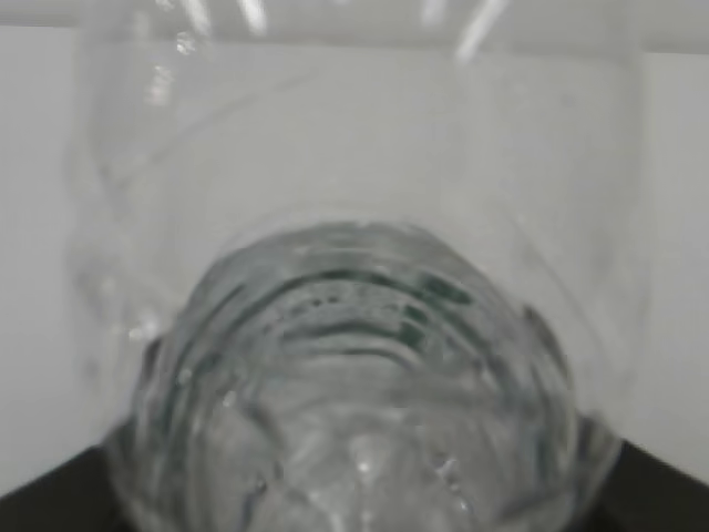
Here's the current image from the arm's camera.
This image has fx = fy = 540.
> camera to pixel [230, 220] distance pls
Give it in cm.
In this image, the depth of pixel [230, 220] is roughly 24.7 centimeters.
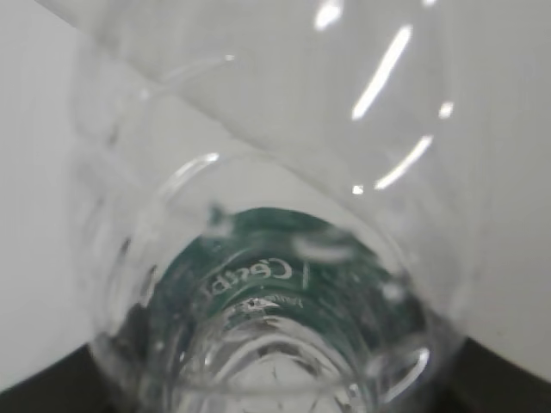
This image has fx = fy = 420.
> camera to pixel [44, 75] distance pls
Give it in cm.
In this image, the depth of pixel [44, 75] is roughly 44.4 centimeters.
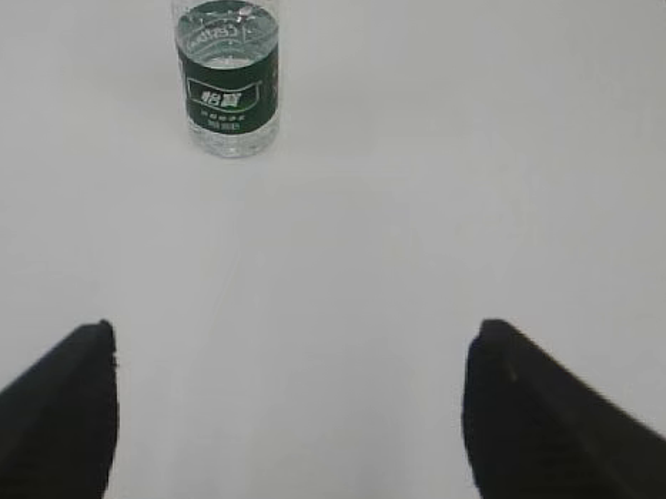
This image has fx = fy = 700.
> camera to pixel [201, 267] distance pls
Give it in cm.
In this image, the depth of pixel [201, 267] is roughly 39.9 centimeters.
